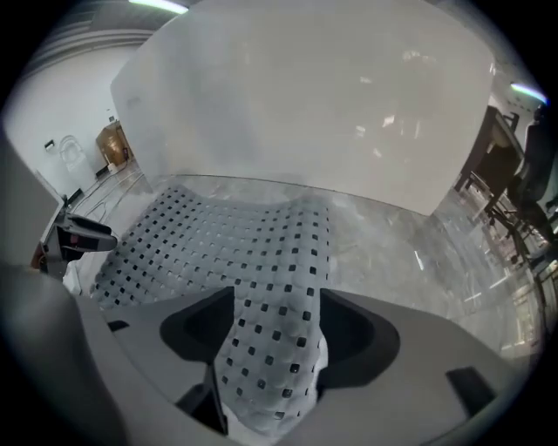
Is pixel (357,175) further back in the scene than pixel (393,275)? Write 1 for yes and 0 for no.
1
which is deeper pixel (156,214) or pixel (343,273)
Comparing how far pixel (156,214) and pixel (343,273) are from the camera, the farther is pixel (156,214).
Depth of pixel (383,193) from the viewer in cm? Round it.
Measured from the camera, pixel (383,193) is 31 centimeters away.
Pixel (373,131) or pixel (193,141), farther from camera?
Seen from the camera, of pixel (373,131) and pixel (193,141) the further one is pixel (193,141).
